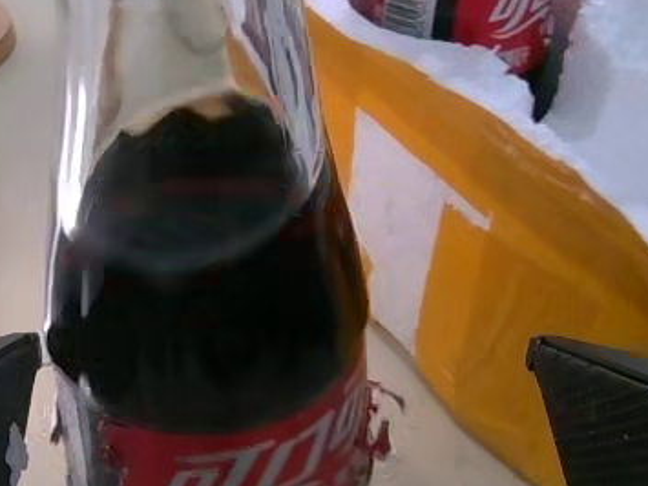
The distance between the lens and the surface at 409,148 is 193 mm.
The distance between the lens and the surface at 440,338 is 212 mm.
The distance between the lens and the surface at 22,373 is 90 mm.
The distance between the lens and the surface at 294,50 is 97 mm.
